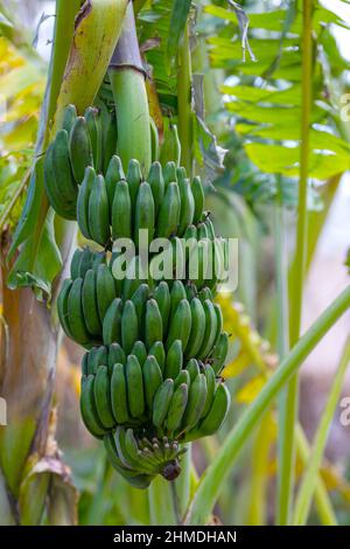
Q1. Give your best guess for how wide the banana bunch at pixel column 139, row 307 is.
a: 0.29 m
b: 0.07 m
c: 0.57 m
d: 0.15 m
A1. a

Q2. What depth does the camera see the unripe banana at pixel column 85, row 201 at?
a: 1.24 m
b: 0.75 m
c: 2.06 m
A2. c

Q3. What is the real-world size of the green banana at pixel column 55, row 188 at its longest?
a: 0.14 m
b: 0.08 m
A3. a

